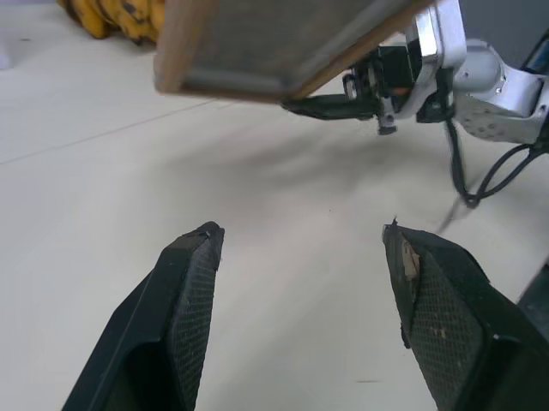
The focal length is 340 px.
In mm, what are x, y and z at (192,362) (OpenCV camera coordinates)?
(-17, 32, 71)

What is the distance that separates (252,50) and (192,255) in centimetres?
19.2

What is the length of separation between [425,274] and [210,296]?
53 millimetres

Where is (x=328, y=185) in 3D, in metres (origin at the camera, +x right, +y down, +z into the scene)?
(0.055, -0.024, 0.346)

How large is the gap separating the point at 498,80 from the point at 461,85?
0.118ft

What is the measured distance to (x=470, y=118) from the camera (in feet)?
1.059

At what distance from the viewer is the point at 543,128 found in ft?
0.993

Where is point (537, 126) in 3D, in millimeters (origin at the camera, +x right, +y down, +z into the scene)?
(239, -75, 303)

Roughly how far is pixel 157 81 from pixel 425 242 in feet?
0.757

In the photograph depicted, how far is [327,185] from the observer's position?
13.63 inches

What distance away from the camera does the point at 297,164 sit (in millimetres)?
361

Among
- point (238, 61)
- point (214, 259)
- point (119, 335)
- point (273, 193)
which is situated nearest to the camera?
point (119, 335)

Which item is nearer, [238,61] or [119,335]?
[119,335]

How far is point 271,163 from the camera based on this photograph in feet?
1.172

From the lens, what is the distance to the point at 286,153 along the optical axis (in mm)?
371

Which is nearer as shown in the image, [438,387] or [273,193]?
[438,387]

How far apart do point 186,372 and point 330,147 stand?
346 millimetres

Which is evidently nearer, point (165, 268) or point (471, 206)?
point (165, 268)

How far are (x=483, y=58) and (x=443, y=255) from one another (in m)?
0.290

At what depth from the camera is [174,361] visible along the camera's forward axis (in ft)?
0.202

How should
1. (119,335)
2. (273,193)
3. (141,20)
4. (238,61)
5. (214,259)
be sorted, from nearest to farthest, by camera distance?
(119,335) < (214,259) < (238,61) < (273,193) < (141,20)

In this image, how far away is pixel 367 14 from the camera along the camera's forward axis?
0.199m

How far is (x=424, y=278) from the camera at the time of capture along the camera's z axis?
0.248ft
